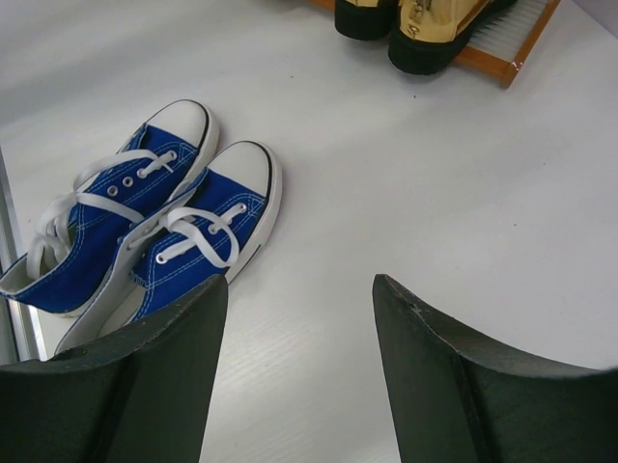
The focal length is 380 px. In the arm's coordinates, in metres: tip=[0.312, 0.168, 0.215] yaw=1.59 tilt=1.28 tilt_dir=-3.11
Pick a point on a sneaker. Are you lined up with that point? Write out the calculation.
Sneaker: at (63, 269)
Spot straight below the gripper: (310, 347)
Error right in the picture: about -0.200 m
Error up in the picture: about 0.055 m
Picture right, in the arm's axes = (cos(yaw), sin(yaw)) = (cos(1.59), sin(1.59)) = (-0.019, 1.000)
Picture up, in the arm's axes = (-sin(yaw), cos(yaw)) = (-1.000, -0.019)
Move = error right * picture right + error up * picture up = -0.200 * (-0.019, 1.000) + 0.055 * (-1.000, -0.019) = (-0.051, -0.201) m
New position = tip + move = (0.312, 0.168) + (-0.051, -0.201) = (0.261, -0.033) m
Distance to move = sqrt((-0.051)^2 + (-0.201)^2) = 0.207 m
Lined up (within 0.02 m)? 0.207 >= 0.02, so no
